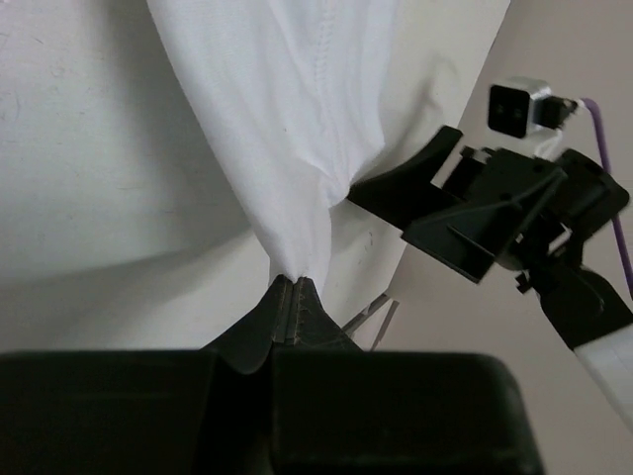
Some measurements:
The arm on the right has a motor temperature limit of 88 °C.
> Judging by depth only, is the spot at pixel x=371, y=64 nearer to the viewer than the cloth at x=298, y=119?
no
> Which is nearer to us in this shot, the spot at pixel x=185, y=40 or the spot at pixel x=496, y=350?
It's the spot at pixel x=185, y=40.
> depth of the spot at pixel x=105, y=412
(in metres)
About 0.031 m from the camera.
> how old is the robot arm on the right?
can't tell from the photo
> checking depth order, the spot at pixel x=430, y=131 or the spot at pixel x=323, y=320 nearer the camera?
Going with the spot at pixel x=323, y=320.
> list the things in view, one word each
cloth, grippers, cable, surface
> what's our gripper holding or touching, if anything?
It's pinching the end of a white cloth.
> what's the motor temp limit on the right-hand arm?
88 °C
